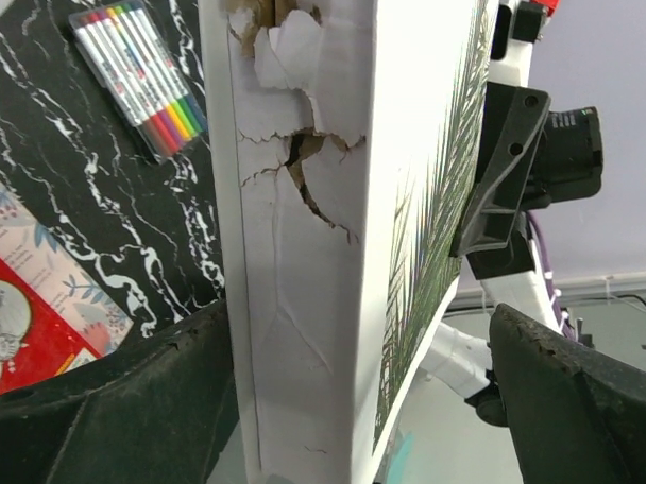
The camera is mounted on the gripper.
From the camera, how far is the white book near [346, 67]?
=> 8.1 cm
